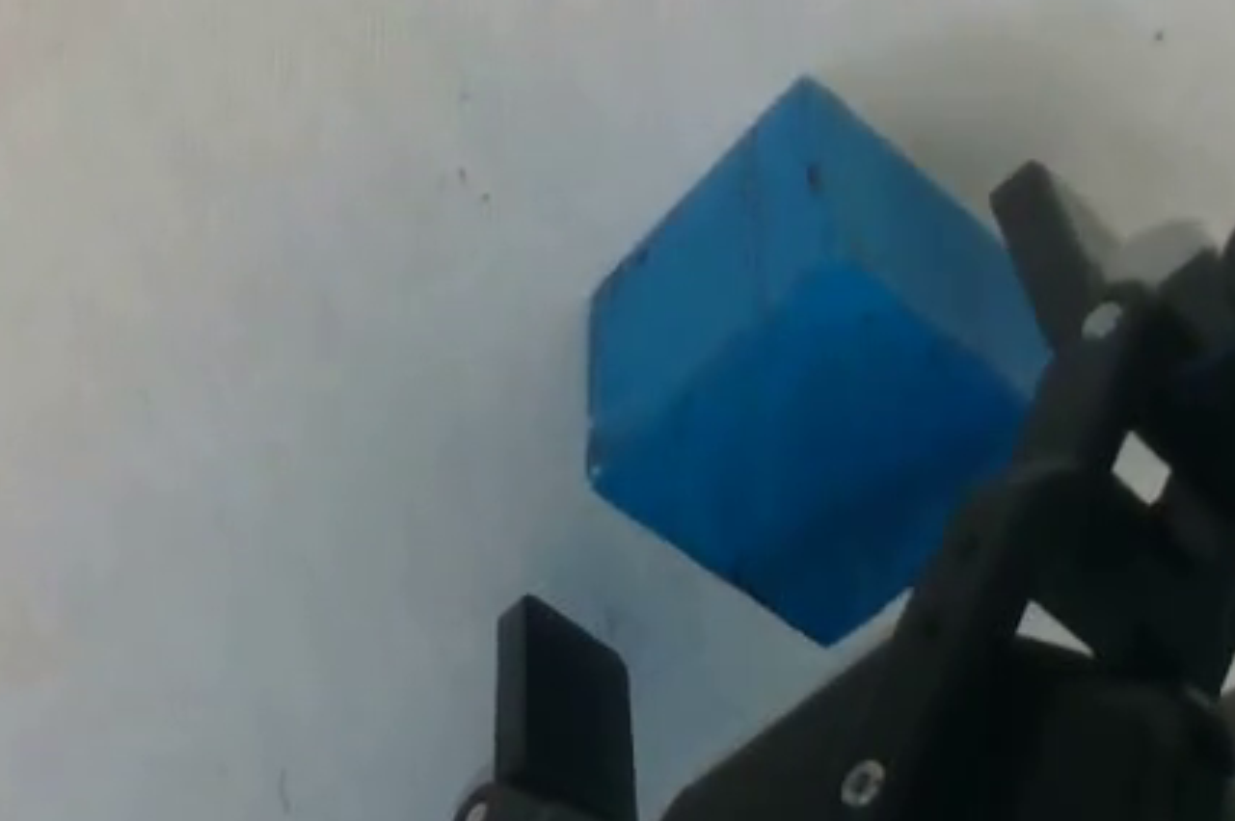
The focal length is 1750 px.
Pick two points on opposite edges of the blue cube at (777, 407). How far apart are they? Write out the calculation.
Physical size: about 6.7 cm
Edges: (664, 538), (956, 202)
Apparent size = sqrt((956 - 664)^2 + (538 - 202)^2) = 445 px
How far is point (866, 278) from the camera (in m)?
0.217
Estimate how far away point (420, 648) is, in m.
0.332
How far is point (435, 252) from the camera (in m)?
0.274
